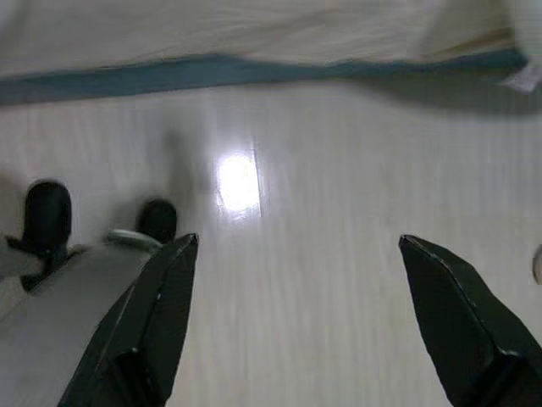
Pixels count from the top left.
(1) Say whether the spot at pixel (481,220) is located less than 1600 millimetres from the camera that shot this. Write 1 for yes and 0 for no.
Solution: 1
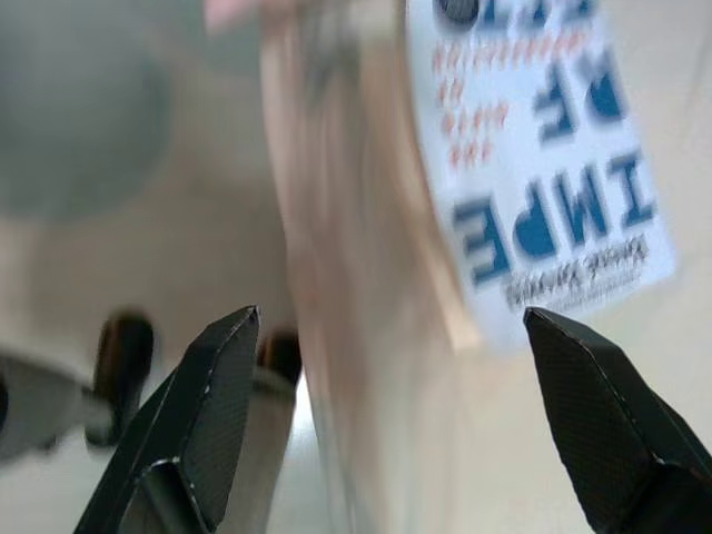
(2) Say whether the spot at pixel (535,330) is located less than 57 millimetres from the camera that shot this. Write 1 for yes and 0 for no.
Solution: 0
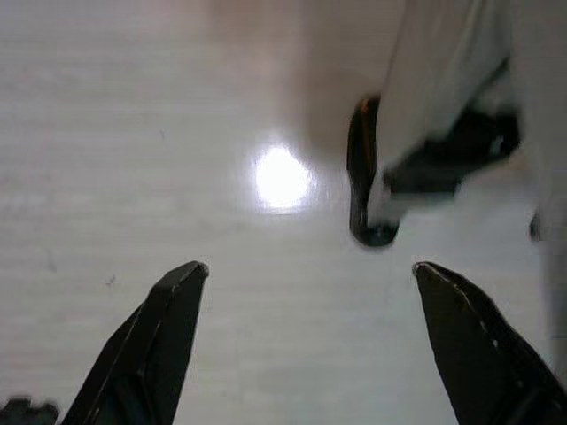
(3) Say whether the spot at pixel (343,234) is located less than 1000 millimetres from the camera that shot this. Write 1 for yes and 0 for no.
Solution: 1
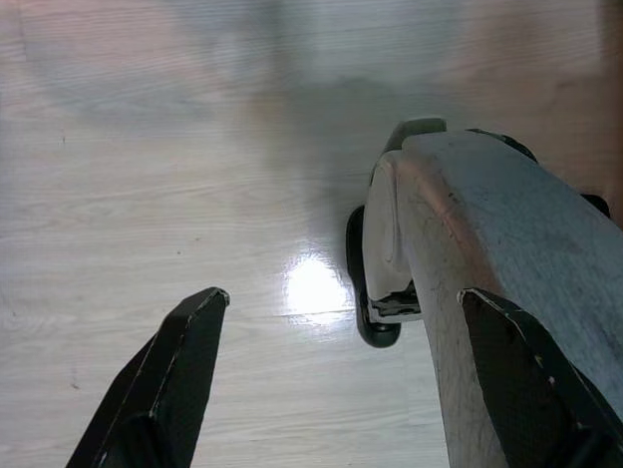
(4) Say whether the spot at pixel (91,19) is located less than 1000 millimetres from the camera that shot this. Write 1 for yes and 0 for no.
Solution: 1
